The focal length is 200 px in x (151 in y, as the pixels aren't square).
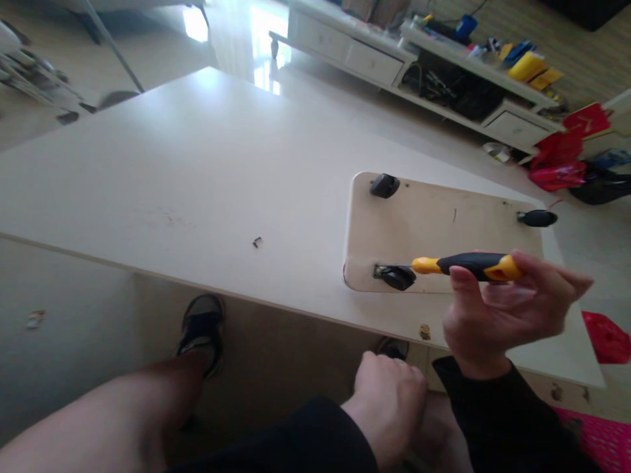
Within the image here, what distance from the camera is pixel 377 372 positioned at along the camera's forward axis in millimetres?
222

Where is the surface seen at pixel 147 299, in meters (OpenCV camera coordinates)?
(-0.481, 0.243, 0.638)

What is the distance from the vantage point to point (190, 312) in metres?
0.640

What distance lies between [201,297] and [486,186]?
108.2 centimetres

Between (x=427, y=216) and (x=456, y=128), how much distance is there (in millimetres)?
1908

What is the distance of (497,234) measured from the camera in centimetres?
39.5

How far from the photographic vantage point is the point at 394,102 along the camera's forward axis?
157.7 cm

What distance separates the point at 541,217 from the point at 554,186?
77.14 inches

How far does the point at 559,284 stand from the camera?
11.8 centimetres

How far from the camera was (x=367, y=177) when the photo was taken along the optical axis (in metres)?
0.368

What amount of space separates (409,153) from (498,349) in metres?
1.386

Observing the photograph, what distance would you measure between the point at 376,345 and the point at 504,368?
0.617 m

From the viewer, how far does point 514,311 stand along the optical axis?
14.6 cm

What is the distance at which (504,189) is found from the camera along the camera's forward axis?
68.5 centimetres

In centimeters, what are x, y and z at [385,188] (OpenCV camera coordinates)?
(11.5, -10.2, 32.5)

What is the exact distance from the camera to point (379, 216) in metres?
0.355

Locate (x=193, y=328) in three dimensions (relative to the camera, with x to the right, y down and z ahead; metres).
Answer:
(-0.319, 0.323, 0.566)

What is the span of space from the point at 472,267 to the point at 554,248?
143.5 centimetres
